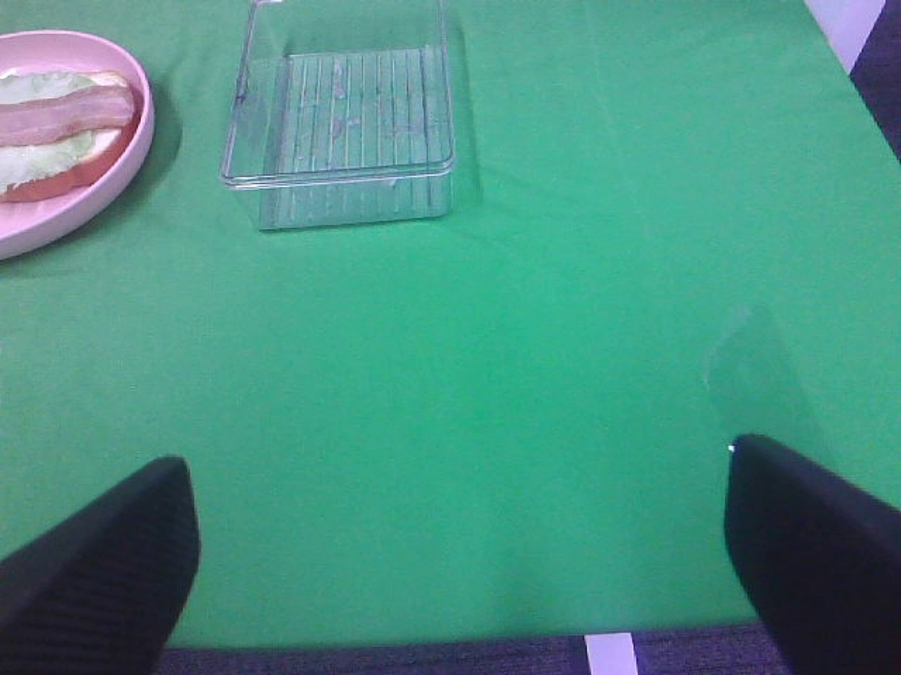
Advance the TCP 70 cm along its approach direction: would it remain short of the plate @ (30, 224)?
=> no
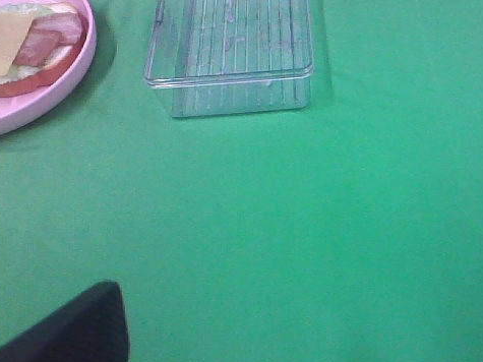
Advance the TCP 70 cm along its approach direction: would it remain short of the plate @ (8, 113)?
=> no
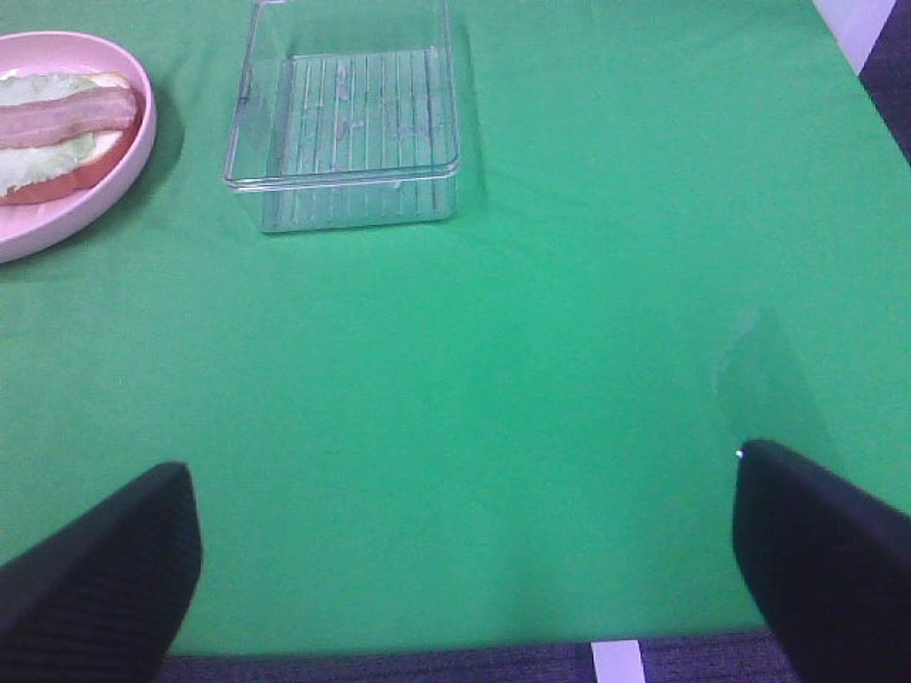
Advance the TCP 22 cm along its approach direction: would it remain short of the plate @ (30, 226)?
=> yes
